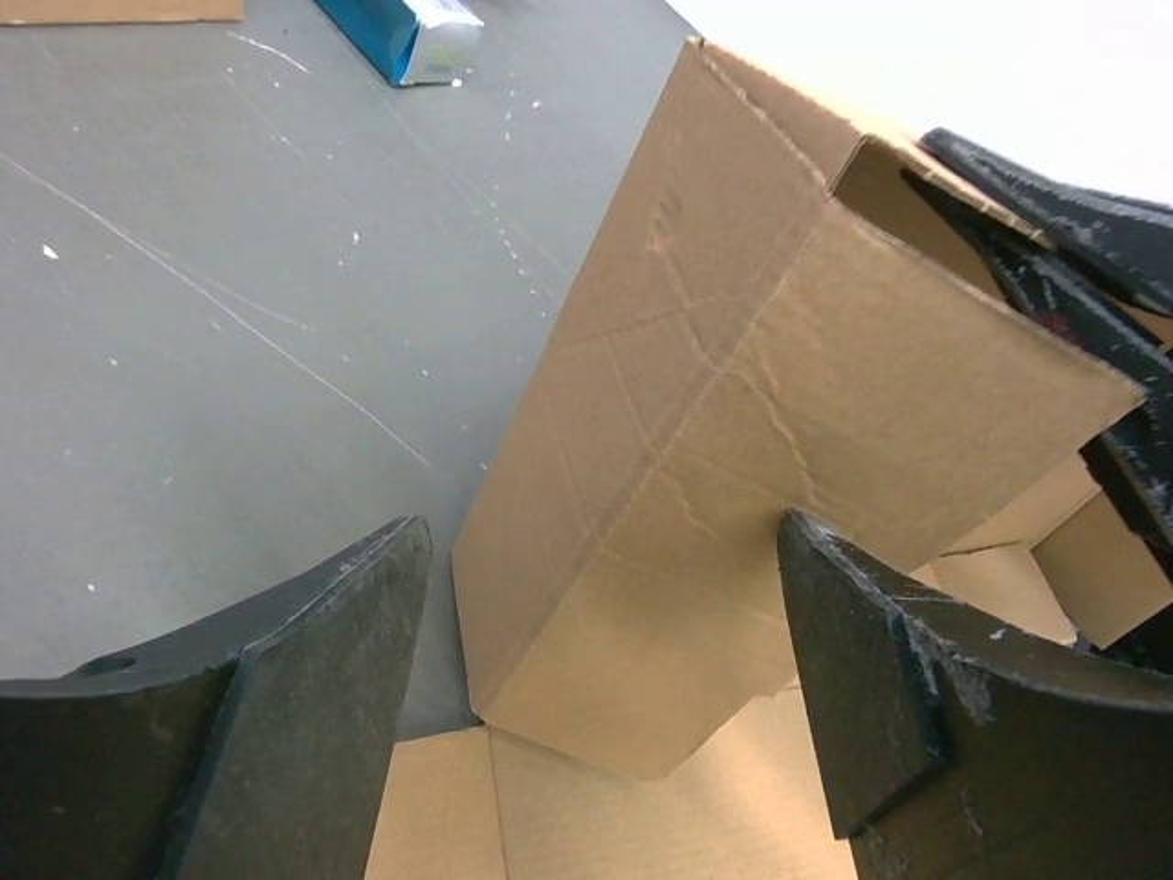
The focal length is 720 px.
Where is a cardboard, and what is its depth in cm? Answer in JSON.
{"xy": [776, 340], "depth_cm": 12.1}
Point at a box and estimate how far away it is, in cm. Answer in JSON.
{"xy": [416, 41], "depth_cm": 38.0}
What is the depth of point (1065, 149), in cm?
57.1
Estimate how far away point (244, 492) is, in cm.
23.5
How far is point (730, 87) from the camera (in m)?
0.13
